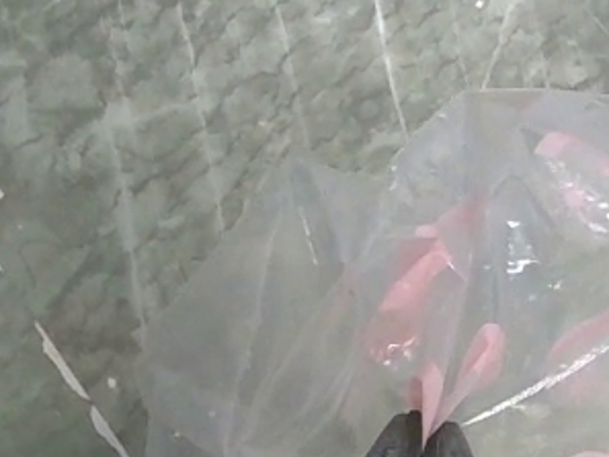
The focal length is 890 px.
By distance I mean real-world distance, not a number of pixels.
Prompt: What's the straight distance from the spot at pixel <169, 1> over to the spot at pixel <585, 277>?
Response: 18.1 cm

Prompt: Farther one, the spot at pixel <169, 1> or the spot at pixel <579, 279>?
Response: the spot at pixel <169, 1>

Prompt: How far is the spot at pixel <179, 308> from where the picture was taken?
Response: 27.4 cm

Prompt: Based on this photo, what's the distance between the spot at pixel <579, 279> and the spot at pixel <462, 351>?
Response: 3.6 cm

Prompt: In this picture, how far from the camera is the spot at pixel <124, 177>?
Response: 28.1 cm

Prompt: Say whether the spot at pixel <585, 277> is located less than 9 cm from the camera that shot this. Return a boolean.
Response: false

